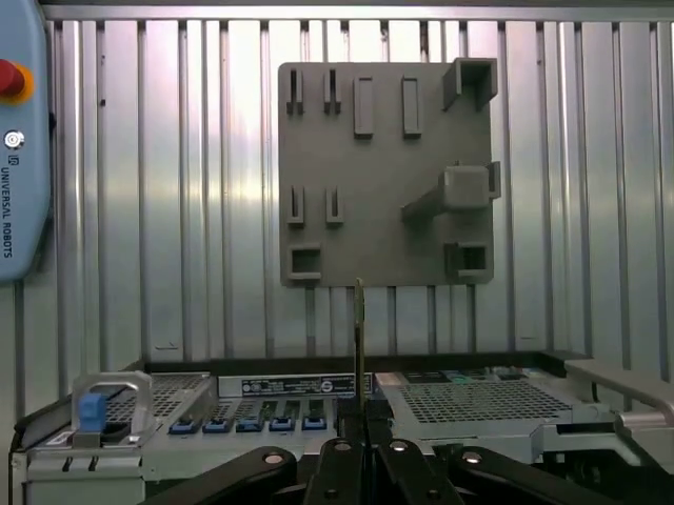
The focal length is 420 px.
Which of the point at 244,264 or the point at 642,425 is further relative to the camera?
the point at 244,264

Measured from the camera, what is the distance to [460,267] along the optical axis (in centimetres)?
39.2

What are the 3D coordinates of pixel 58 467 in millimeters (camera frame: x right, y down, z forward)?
(-154, 116, 229)

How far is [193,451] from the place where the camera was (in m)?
0.232

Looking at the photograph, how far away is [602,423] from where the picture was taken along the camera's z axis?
0.258m

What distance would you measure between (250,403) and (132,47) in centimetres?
35.8

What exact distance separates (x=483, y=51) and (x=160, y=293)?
0.400 metres

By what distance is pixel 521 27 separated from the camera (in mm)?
419

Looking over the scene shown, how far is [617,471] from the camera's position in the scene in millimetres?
324

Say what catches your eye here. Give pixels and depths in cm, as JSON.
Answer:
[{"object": "blue pendant", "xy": [21, 117], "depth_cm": 36.5}]

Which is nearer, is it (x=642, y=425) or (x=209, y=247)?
(x=642, y=425)

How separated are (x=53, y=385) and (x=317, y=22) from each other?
0.435 meters

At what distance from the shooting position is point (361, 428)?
14.0 centimetres

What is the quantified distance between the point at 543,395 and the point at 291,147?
30.3cm

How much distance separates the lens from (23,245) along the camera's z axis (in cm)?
36.4

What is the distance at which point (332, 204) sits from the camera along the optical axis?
39.0cm

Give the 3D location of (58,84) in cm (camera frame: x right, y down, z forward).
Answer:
(-27.0, -17.0, 40.2)

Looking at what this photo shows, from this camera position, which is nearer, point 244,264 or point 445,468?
point 445,468
